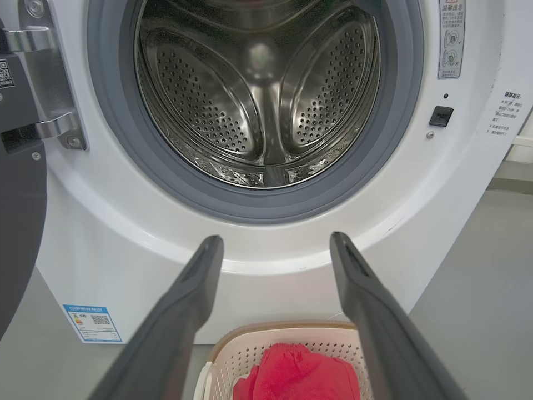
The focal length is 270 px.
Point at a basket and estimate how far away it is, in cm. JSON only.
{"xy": [327, 336], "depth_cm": 42.0}
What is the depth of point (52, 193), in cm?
28.2
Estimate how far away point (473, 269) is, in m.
0.732
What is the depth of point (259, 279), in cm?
38.6
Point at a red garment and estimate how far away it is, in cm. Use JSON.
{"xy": [298, 374], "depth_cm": 35.3}
